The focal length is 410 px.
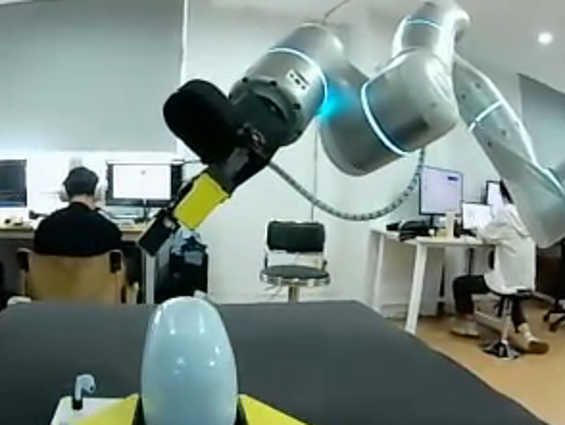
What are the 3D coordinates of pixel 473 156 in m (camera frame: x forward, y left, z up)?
(3.358, -1.750, 0.517)

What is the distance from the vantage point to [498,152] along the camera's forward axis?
0.662 meters

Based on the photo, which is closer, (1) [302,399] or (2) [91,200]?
(1) [302,399]

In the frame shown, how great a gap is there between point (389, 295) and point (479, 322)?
78.1 centimetres

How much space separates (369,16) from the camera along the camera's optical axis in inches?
118.56

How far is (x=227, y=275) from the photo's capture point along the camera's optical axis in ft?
9.576

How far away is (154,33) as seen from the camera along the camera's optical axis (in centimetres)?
275.1

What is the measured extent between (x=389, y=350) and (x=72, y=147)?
2.709 metres

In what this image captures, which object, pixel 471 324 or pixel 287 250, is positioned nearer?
pixel 287 250

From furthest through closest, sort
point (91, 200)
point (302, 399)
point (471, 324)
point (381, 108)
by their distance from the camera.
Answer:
point (471, 324) → point (91, 200) → point (381, 108) → point (302, 399)

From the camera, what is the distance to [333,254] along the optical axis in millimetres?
3033

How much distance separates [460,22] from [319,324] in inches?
23.29

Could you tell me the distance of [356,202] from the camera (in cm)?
304.0

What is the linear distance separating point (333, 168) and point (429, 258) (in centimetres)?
108.6

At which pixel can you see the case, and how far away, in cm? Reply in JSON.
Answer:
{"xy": [189, 389], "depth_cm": 9.3}

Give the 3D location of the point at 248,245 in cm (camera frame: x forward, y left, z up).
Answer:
(296.2, 24.6, -23.9)

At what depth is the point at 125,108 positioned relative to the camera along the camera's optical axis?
270.4 centimetres

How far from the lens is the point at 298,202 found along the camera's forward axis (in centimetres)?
306.3
